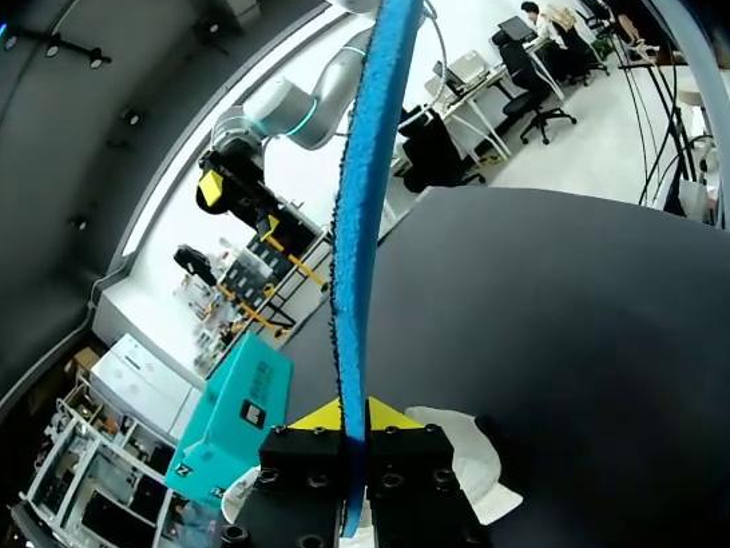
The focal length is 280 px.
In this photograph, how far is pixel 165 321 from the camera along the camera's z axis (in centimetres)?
295.7

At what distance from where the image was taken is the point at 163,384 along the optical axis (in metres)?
2.404

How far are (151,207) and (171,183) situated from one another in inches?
14.23

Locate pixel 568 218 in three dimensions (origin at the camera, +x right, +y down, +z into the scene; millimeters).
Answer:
(286, -83, 317)

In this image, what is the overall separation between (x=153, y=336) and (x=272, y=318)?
1.583m

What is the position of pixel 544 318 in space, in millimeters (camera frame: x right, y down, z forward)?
(195, 45, 259)

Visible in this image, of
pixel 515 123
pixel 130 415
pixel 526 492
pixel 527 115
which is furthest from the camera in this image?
pixel 515 123

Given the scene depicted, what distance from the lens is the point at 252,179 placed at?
0.383 metres

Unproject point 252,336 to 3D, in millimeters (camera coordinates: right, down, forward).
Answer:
(-308, 167, 715)

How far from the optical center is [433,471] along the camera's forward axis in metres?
0.067

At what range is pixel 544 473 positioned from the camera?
0.479 feet

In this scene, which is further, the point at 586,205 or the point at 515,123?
the point at 515,123

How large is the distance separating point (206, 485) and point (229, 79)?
3287 millimetres

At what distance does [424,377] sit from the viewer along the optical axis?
1.134 feet

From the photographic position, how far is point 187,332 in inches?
123.74

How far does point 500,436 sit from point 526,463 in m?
0.041

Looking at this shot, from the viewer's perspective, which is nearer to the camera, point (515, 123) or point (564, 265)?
point (564, 265)

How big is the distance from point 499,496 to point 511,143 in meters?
3.437

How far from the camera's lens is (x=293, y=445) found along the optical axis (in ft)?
0.233

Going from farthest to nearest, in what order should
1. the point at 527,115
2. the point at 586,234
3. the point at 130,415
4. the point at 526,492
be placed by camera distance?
the point at 527,115 > the point at 130,415 > the point at 586,234 > the point at 526,492

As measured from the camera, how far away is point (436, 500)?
5.5 cm

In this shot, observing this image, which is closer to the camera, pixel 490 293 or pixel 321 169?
pixel 490 293

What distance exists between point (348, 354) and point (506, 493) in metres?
0.192
